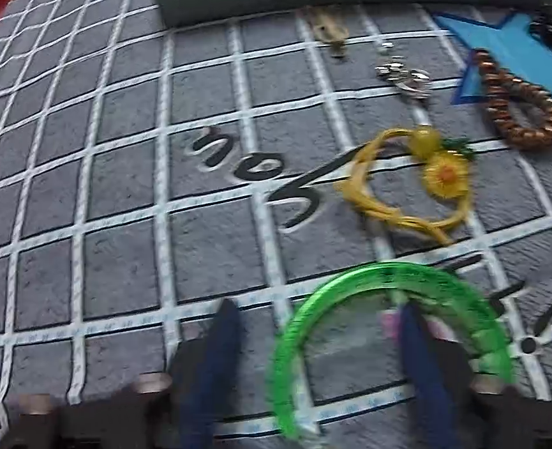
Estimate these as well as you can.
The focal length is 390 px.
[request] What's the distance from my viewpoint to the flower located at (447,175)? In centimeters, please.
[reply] 14.1 centimetres
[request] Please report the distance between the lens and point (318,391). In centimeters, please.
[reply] 11.5 centimetres
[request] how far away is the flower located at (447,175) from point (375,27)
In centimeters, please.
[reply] 11.3 centimetres
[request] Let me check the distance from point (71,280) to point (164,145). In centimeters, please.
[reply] 7.2 centimetres
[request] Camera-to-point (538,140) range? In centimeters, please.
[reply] 14.5 centimetres
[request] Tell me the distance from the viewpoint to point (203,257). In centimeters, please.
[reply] 14.2 centimetres
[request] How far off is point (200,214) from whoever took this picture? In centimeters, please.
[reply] 15.0 centimetres
